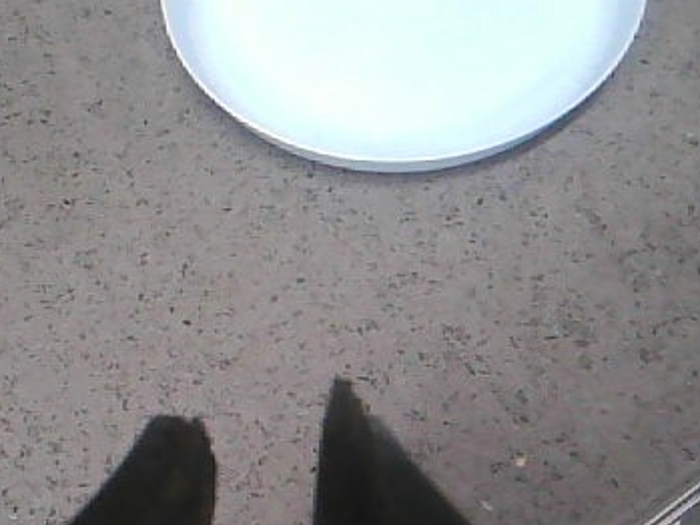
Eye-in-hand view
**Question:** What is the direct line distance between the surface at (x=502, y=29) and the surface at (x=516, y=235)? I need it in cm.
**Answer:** about 8.9 centimetres

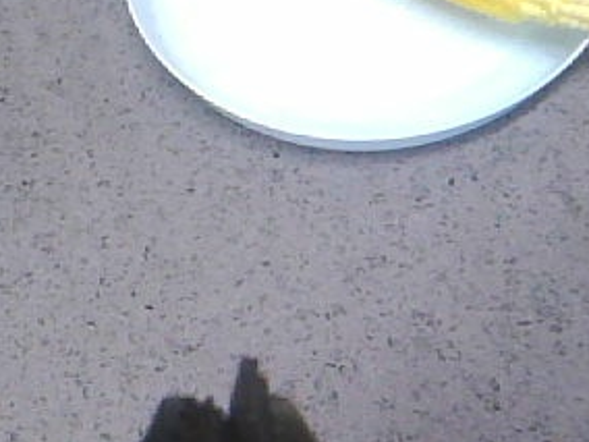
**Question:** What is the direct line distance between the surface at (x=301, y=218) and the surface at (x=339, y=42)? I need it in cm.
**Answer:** about 7.5 centimetres

